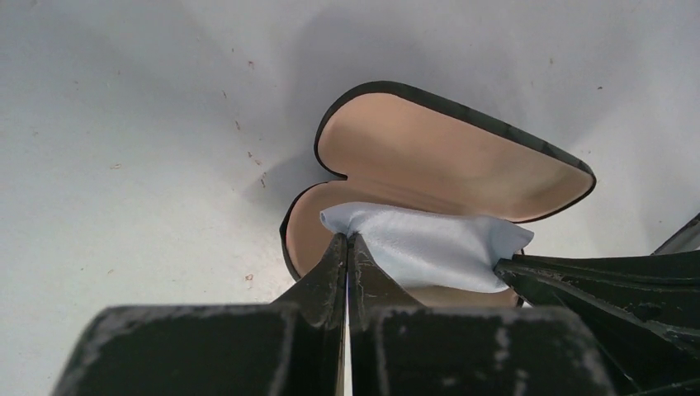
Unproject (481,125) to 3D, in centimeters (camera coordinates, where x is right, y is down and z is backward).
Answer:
(6.5, -3.7, -17.6)

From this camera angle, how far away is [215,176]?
173 mm

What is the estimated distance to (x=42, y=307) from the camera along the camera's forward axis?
172 mm

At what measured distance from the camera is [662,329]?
5.08 inches

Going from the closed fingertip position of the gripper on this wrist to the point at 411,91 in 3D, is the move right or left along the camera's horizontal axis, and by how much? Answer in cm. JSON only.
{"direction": "right", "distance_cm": 3.1}

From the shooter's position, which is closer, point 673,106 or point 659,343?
point 659,343

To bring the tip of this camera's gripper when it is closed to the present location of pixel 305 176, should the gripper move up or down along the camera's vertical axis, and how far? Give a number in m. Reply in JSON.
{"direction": "up", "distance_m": 0.030}

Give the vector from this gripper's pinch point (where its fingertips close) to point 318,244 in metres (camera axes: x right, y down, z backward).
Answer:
(-0.015, 0.004, -0.022)

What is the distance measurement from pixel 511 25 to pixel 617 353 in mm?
169

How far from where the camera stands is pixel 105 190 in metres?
0.161

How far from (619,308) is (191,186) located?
19.8 centimetres

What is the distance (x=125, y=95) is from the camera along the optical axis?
0.149m

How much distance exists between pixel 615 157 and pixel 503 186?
0.365 feet

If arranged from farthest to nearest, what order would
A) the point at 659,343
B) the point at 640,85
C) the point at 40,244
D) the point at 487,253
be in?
the point at 640,85 > the point at 487,253 > the point at 40,244 > the point at 659,343

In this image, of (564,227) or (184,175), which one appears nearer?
(184,175)

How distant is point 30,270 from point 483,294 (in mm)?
232

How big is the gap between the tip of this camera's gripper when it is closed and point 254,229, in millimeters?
65

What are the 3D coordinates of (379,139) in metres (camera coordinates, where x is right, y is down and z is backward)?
(0.014, -0.030, -0.178)

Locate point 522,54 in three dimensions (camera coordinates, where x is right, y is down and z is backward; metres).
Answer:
(0.097, -0.082, -0.200)

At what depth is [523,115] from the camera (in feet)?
0.707

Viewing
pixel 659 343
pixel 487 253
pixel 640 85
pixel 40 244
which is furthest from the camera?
pixel 640 85

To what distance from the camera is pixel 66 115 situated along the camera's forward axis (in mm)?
146

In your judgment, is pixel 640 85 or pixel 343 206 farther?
pixel 640 85

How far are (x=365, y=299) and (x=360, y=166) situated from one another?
0.113 metres

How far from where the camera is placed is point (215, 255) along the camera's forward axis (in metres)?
0.189

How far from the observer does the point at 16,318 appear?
0.559 feet
